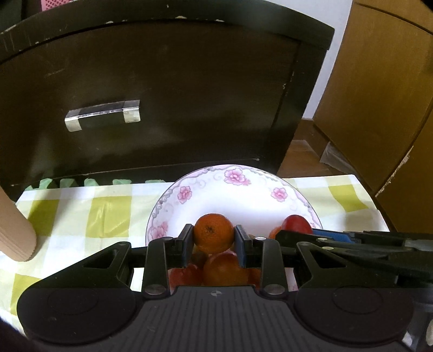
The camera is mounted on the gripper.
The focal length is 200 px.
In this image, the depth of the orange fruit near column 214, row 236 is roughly 6 inches.
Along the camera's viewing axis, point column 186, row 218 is 9 inches out.
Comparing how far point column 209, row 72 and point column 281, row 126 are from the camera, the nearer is point column 209, row 72.
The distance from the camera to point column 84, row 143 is 9 inches.
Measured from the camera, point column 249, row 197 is 10 inches away.
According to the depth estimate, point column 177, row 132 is 10 inches from the camera.
